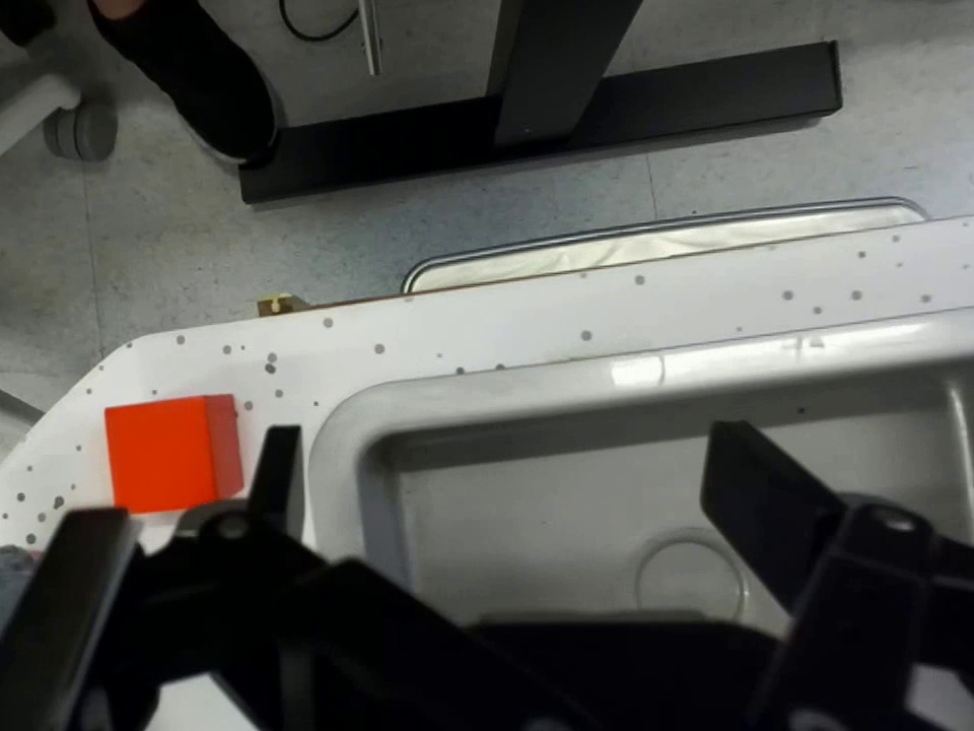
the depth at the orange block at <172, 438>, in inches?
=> 8.2 inches
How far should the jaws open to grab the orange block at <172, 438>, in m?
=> 0.035 metres
